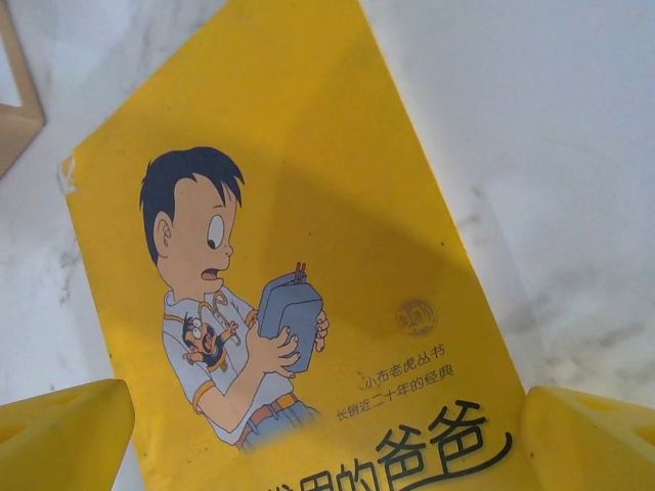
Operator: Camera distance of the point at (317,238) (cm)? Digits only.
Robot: 12.1
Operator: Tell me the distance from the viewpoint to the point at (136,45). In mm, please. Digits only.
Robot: 161
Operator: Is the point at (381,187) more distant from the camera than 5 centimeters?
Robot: Yes
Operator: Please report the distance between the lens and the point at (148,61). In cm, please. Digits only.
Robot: 15.8
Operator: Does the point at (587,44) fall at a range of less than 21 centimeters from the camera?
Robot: Yes
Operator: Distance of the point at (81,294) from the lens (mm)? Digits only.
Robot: 195
